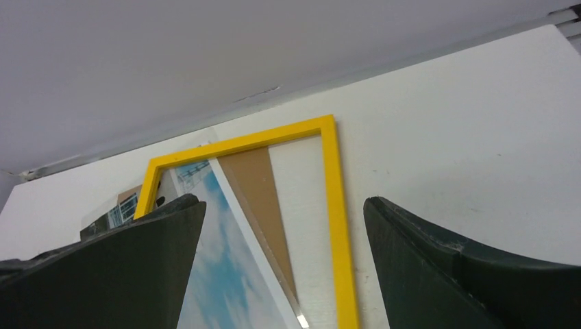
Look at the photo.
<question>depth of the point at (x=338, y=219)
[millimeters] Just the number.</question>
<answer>359</answer>
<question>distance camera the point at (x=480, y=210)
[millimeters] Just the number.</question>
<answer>323</answer>
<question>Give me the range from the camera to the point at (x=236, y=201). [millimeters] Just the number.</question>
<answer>449</answer>
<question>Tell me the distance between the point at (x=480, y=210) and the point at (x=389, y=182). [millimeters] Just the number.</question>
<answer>102</answer>
